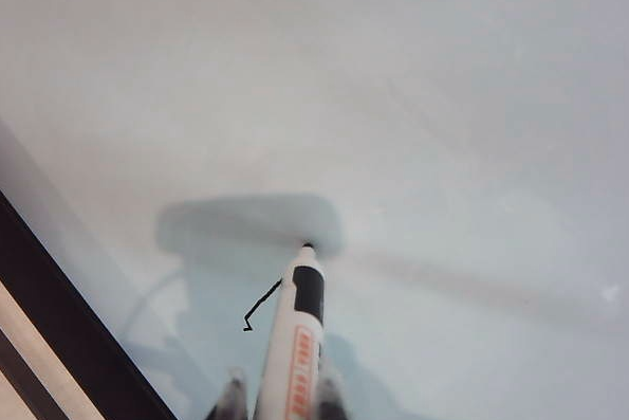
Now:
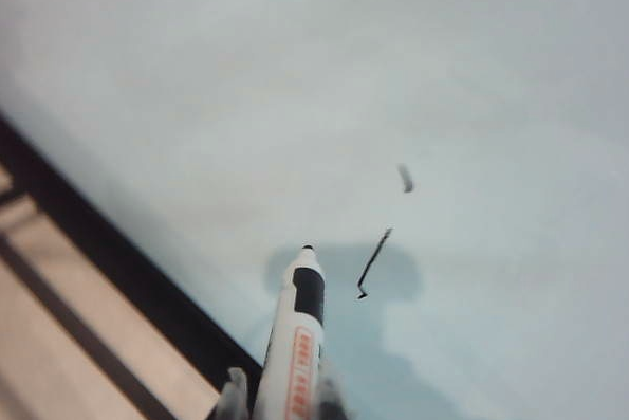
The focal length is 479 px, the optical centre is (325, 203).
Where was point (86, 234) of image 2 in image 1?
out of view
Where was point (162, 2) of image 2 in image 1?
out of view
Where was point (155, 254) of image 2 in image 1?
[33, 224]
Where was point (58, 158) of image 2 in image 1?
out of view
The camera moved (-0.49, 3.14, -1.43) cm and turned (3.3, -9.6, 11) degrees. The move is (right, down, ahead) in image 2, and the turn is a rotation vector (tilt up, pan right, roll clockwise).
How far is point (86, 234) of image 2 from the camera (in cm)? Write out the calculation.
Match in image 1: out of view, so can't triangulate
Depth by eye: about 43.6 cm
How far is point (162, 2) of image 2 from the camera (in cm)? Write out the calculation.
Match in image 1: out of view, so can't triangulate
Depth by eye: about 56.4 cm
